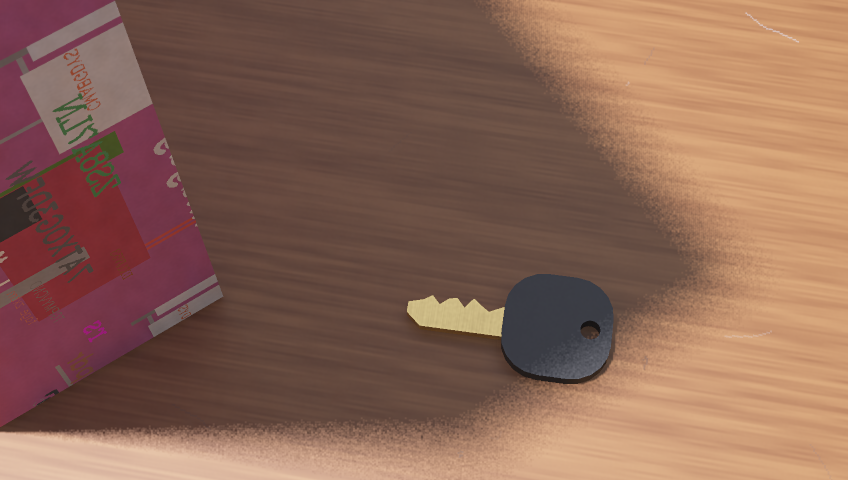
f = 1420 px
Q: Measure the straight-line distance from pixel [523, 368] to the key @ [534, 326]. Answer in cm.
A: 1 cm
Q: How far is the key @ [534, 326] from where the picture was taken, in cm?
A: 28 cm
Q: What is the depth value of pixel [98, 309], in cm?
A: 26 cm
Q: Camera-to-pixel [215, 247] range, in cm?
A: 30 cm
Q: How far would I have to move to get from pixel [429, 323] to pixel [197, 288] in a straight line, in cm?
A: 5 cm
